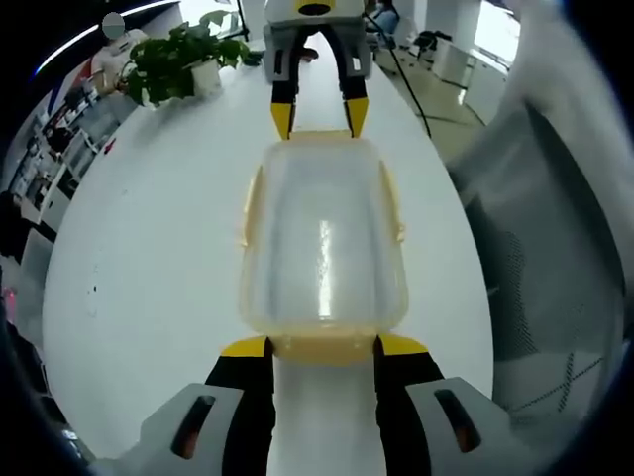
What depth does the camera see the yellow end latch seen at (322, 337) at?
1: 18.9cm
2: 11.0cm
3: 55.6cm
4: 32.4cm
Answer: 2
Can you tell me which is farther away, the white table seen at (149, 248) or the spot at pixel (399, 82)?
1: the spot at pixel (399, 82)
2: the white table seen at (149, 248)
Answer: 1
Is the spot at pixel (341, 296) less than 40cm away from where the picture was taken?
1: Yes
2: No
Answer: 1
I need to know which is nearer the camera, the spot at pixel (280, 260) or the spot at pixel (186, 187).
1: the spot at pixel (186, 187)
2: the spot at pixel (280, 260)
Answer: 2
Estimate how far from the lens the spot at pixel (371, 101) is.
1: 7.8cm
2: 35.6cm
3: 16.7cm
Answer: 2
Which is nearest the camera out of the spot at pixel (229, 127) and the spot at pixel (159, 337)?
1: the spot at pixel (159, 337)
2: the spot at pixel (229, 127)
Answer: 1
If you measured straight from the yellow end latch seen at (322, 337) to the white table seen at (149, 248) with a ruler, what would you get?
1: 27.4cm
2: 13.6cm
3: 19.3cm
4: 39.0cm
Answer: 1
